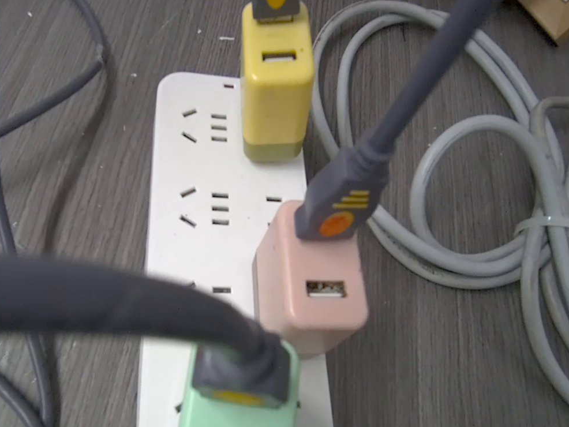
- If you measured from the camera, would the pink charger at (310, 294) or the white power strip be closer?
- the pink charger
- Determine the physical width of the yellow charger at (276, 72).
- ~0.027 metres
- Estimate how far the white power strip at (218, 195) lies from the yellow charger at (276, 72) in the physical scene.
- ~0.052 metres
